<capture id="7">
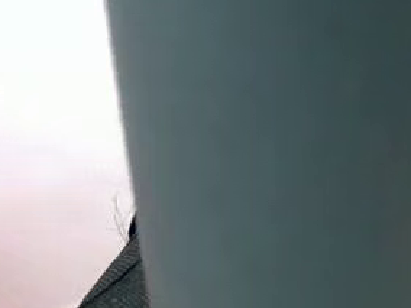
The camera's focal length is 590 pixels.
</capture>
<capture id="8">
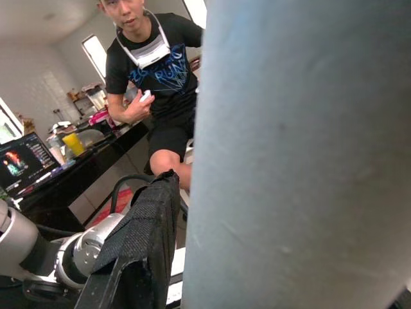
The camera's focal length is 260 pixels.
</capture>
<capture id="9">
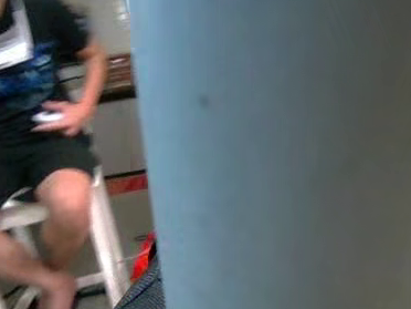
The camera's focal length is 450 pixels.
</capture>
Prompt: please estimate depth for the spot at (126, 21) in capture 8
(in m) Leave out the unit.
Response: 0.981

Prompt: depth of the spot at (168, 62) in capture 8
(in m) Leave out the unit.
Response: 1.149

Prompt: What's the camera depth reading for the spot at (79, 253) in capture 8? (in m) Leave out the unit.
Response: 0.295

